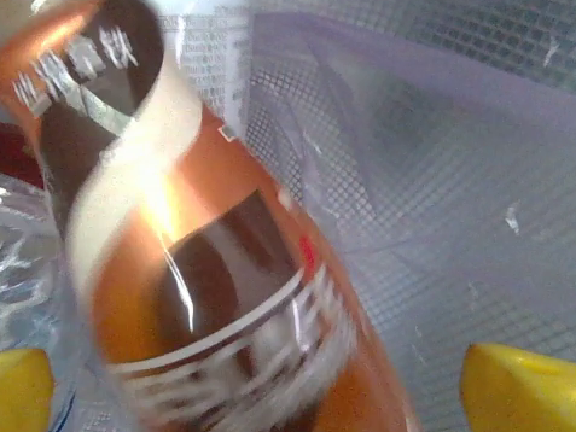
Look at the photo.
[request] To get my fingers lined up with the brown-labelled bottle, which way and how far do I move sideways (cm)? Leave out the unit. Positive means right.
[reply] -1
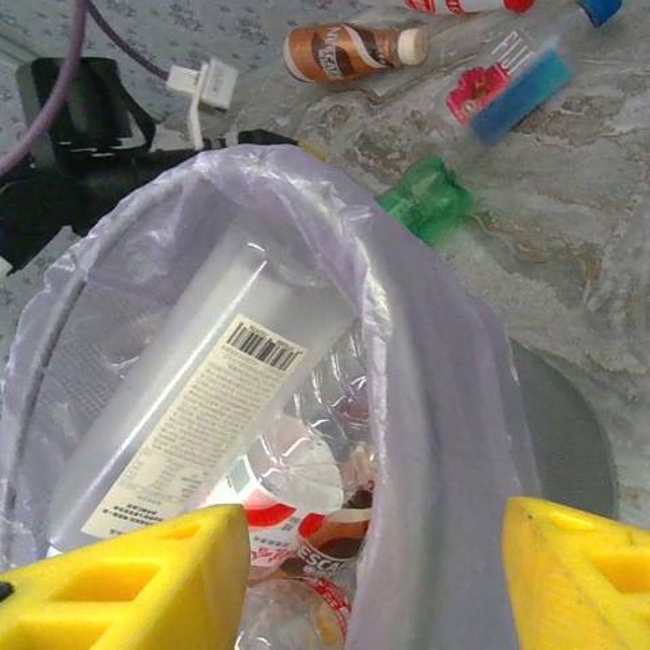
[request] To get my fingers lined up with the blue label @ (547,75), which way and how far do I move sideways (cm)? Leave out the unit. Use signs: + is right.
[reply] 15
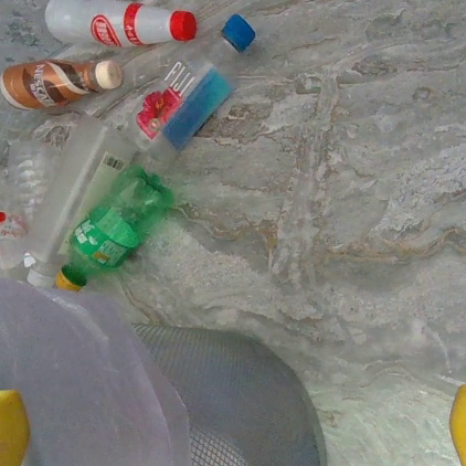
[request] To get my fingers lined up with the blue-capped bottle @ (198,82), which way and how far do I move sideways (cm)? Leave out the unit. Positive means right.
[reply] -4
